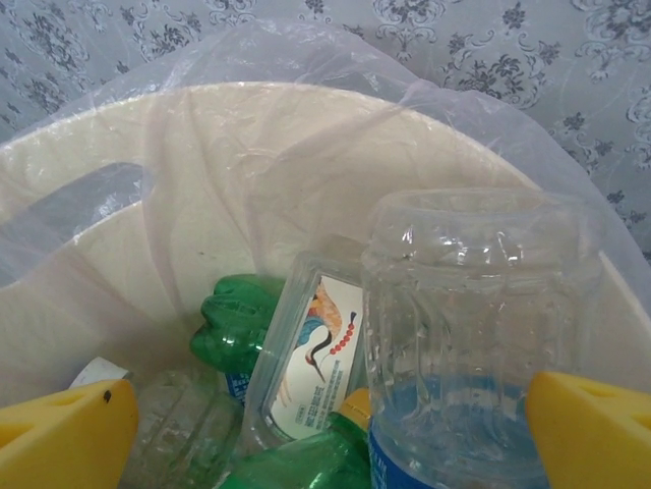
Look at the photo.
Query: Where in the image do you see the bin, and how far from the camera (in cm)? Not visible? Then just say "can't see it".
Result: (203, 194), 21 centimeters
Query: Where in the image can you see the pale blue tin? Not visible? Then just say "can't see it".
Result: can't see it
